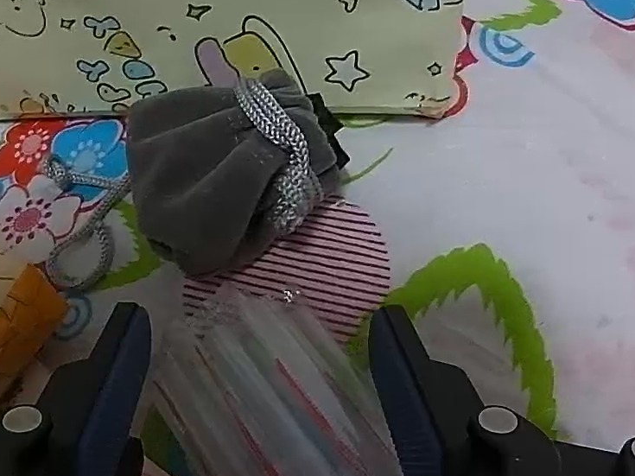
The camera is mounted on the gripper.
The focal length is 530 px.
Would a ruler show the grey drawstring pouch as wider than 4 centimeters?
A: No
B: Yes
B: Yes
